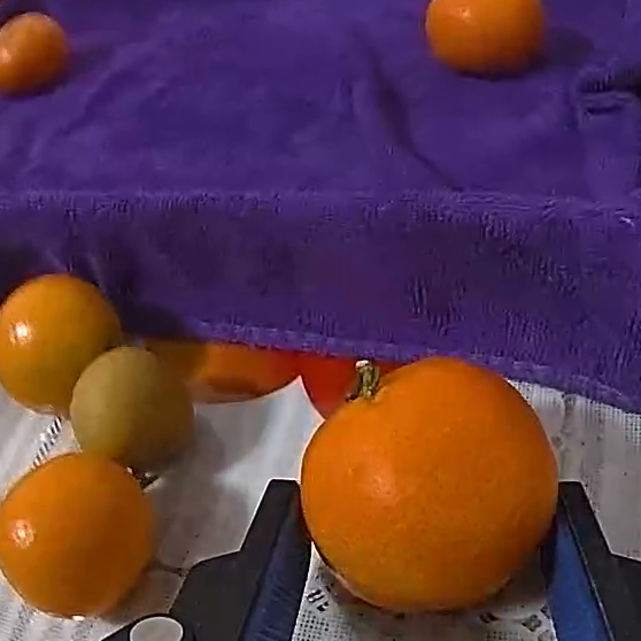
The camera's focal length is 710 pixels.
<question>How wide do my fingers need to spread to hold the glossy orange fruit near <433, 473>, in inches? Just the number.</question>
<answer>1.5</answer>
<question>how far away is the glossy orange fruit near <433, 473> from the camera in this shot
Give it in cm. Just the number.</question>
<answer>9.6</answer>
